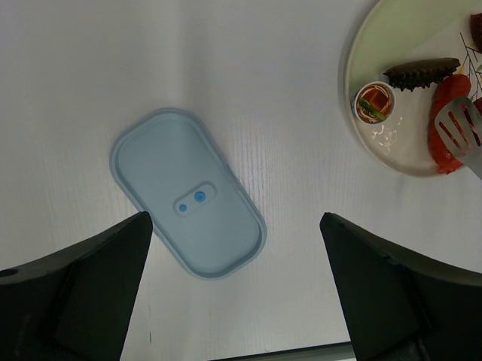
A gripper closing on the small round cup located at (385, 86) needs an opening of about 4.4 cm.
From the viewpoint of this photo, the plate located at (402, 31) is 29.6 cm away.
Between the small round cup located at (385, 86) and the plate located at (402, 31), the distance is 6.5 cm.
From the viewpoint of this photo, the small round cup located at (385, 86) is 28.4 cm away.
